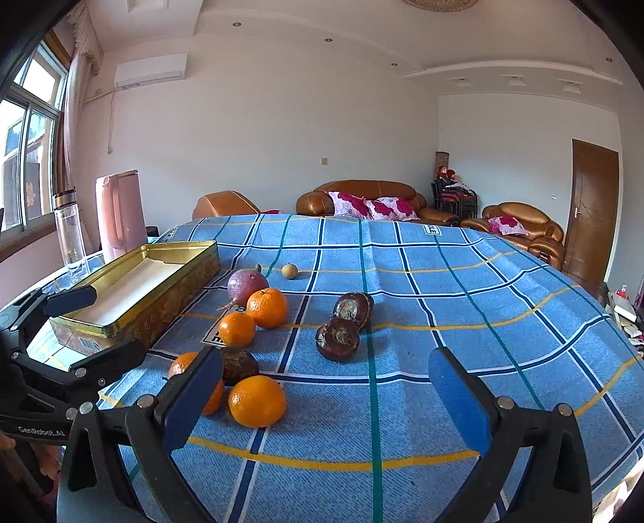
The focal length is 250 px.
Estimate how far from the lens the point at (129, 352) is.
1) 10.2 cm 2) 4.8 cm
1)
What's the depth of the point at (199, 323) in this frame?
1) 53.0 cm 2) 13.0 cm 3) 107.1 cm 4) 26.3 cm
4)
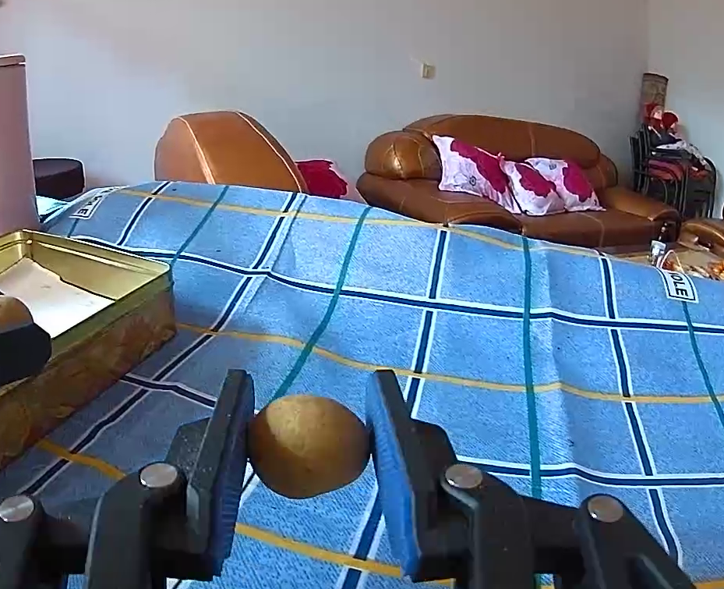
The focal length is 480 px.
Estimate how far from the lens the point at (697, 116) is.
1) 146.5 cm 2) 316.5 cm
2)
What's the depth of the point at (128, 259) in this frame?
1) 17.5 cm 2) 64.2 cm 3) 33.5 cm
3)
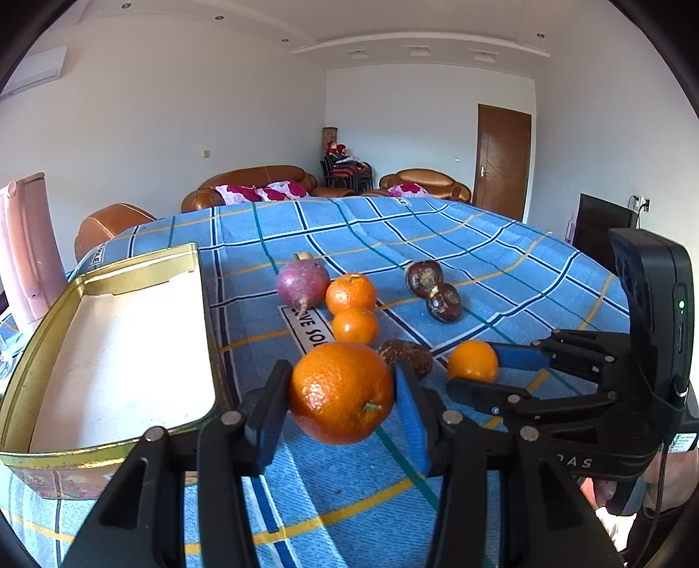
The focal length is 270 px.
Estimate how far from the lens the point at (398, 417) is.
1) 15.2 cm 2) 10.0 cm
1)
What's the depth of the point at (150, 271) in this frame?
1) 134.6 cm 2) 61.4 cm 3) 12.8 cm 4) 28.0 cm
4)
